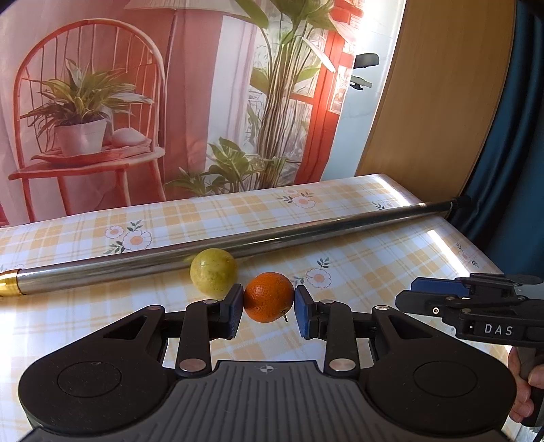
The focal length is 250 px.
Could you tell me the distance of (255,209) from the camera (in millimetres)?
382

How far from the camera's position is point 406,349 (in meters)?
0.060

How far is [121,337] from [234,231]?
26.7cm

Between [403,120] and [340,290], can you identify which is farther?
[403,120]

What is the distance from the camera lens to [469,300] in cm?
13.3

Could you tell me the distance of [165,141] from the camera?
57.5 cm

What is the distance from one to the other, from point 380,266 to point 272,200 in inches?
7.86

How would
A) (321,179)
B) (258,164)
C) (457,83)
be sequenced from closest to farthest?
(457,83) → (258,164) → (321,179)

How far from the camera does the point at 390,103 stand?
0.529 metres

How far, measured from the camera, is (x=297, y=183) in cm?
78.8

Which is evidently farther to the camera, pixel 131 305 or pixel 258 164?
pixel 258 164

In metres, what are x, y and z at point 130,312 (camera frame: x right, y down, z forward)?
(-0.133, 0.081, 0.213)

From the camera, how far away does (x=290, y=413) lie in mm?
44

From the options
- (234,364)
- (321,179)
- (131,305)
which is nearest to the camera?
(234,364)

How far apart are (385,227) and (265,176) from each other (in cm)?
42.3

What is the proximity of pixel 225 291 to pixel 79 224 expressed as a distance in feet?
0.802

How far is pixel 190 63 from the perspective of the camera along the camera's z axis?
1.532 feet

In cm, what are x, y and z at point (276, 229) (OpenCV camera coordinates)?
(1.2, 0.0, 30.4)

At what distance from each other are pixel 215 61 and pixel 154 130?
221mm

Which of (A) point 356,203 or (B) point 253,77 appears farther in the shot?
(B) point 253,77

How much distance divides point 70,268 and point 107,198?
460 mm

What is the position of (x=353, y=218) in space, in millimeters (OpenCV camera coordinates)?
(127, -16, 356)

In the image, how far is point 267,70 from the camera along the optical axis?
540 millimetres
